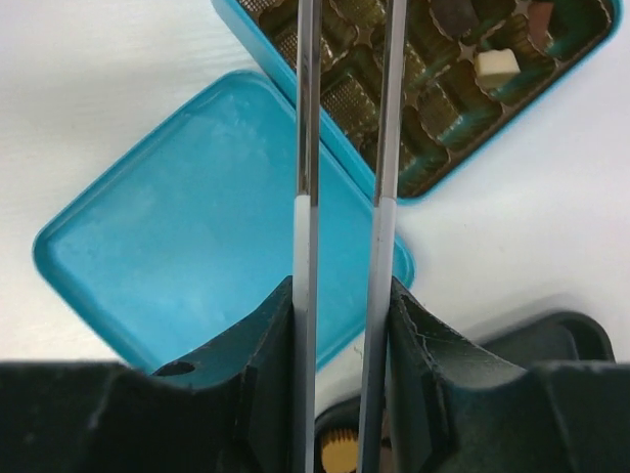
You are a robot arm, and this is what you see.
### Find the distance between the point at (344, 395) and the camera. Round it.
32 centimeters

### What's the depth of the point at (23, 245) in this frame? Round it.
29 centimeters

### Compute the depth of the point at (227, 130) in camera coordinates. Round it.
28 centimeters

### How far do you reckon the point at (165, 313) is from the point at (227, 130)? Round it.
13 centimeters

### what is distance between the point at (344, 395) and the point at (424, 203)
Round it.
15 centimeters

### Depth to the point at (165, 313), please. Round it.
30 centimeters

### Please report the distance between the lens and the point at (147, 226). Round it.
29 centimeters

